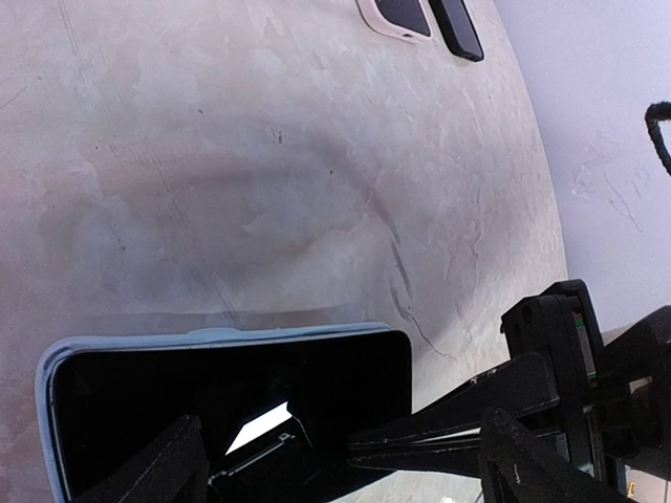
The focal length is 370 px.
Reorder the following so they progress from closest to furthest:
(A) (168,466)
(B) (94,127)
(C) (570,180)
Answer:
(A) (168,466) → (B) (94,127) → (C) (570,180)

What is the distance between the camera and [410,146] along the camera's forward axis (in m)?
0.222

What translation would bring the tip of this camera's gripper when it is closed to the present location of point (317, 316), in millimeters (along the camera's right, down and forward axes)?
(-9, -23, 60)

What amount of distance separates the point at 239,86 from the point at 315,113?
41 mm

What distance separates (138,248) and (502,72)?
48.9 centimetres

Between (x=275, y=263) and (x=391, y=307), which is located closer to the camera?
(x=275, y=263)

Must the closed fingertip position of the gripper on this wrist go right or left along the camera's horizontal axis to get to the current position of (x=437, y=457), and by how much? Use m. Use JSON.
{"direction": "right", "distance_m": 0.035}

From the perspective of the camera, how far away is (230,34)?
0.135 meters

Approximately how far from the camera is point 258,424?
4.74 inches

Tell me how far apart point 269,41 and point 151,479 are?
0.172 metres

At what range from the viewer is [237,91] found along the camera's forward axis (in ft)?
0.449

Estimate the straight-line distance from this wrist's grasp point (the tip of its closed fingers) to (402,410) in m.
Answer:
0.078

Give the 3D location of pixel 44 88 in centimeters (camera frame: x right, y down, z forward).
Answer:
(-9.2, -5.2, 8.3)

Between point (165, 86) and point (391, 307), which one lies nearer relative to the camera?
point (165, 86)

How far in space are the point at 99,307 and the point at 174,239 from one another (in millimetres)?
34

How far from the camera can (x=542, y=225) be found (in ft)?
1.479

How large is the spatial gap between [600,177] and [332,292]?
0.616 meters

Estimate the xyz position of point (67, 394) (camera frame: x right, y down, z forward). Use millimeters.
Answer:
(-75, 40, 79)

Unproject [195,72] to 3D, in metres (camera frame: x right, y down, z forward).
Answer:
(-0.054, -0.069, 0.123)

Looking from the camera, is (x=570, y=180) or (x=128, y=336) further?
(x=570, y=180)

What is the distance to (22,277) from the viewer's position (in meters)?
0.078

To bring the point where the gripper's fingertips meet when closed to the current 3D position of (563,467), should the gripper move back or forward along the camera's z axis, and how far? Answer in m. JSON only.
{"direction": "back", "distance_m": 0.036}

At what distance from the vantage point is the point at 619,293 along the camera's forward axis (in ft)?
1.849

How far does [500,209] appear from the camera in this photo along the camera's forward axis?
12.84 inches

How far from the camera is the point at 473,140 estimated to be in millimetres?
299

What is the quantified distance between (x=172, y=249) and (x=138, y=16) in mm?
91

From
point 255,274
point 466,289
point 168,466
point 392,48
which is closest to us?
point 168,466
